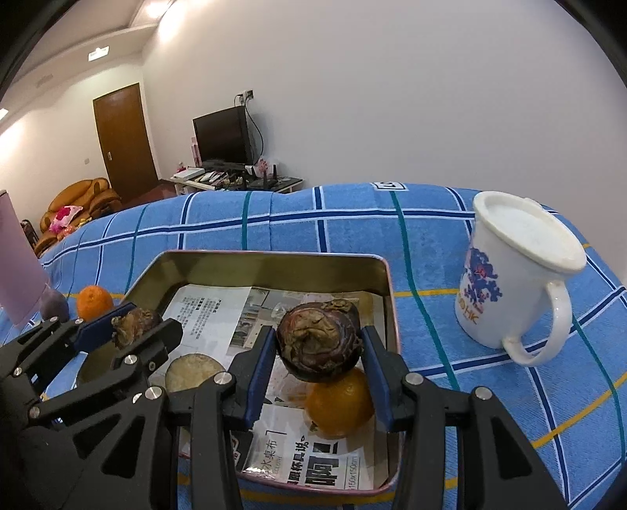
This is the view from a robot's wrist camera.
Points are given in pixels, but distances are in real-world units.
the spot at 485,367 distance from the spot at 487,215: 11 cm
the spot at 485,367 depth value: 14 cm
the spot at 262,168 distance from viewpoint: 146 cm
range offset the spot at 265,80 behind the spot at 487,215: 108 cm
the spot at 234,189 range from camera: 140 cm
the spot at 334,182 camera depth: 136 cm
